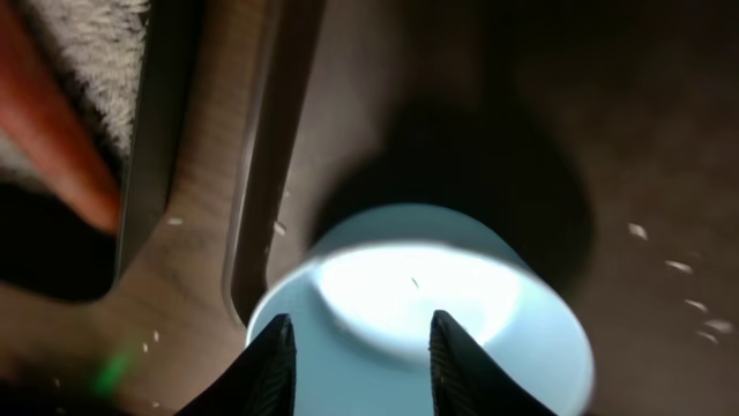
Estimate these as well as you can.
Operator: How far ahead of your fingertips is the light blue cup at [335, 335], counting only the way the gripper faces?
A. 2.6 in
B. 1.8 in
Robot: A. 2.6 in
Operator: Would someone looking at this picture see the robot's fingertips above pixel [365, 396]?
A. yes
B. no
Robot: A. yes
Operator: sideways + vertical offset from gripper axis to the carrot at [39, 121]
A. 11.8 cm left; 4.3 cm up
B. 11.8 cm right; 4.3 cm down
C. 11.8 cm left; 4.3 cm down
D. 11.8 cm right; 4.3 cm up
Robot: A. 11.8 cm left; 4.3 cm up
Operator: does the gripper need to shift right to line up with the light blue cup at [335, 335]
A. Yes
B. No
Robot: B. No
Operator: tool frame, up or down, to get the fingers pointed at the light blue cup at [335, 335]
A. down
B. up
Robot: A. down
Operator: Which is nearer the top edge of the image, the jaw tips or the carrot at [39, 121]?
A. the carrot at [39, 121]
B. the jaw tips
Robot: A. the carrot at [39, 121]
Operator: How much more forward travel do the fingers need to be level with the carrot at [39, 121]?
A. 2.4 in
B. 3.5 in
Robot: A. 2.4 in
